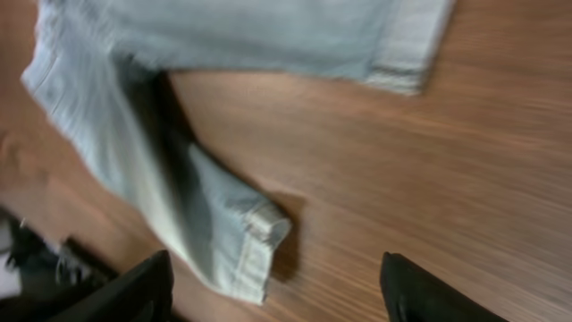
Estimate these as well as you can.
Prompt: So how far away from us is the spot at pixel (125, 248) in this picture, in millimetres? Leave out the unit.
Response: 470

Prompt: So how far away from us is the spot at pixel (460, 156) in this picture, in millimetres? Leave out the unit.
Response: 208

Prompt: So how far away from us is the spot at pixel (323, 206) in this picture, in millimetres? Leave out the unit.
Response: 272

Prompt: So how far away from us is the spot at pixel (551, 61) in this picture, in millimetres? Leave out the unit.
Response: 174

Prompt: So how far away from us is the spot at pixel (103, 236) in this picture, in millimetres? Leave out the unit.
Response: 500

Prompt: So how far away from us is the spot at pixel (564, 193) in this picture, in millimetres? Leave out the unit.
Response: 184

